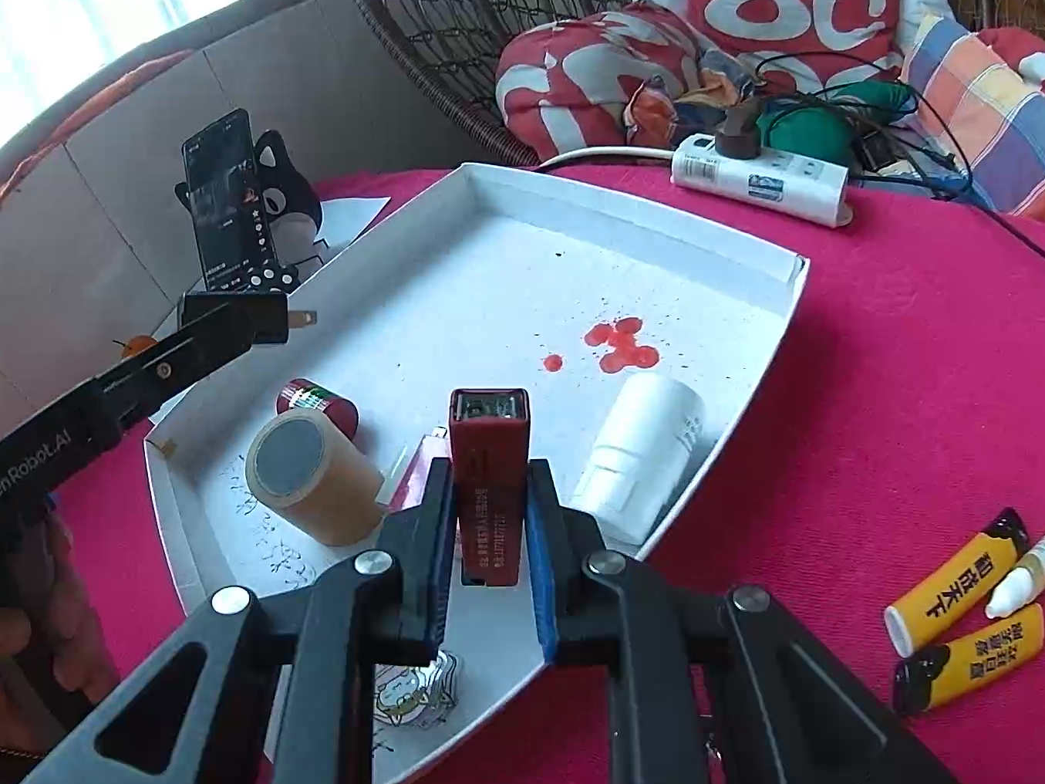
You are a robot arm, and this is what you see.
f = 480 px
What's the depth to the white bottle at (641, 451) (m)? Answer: 0.160 m
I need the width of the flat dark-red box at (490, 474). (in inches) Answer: 0.7 in
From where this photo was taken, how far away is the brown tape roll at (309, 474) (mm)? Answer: 181 mm
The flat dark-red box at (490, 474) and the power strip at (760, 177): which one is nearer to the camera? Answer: the flat dark-red box
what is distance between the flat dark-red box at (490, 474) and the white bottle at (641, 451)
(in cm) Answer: 7.3 cm
